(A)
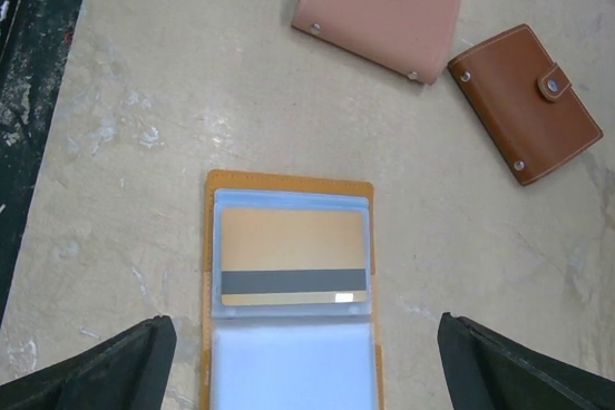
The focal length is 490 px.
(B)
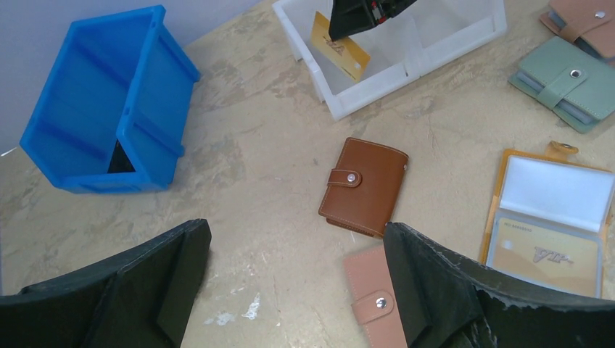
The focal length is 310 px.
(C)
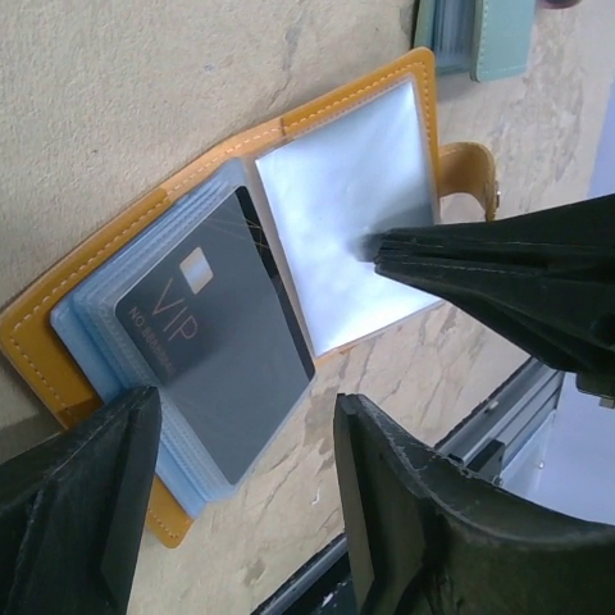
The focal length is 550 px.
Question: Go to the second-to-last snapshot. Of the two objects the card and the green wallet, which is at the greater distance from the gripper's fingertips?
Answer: the green wallet

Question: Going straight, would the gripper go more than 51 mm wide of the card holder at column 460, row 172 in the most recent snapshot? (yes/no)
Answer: yes

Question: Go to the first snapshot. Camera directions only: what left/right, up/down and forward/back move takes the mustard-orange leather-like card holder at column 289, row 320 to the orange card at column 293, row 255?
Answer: right: 2 mm, up: 36 mm, forward: 6 mm

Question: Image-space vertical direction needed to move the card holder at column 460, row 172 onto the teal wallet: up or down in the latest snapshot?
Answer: up

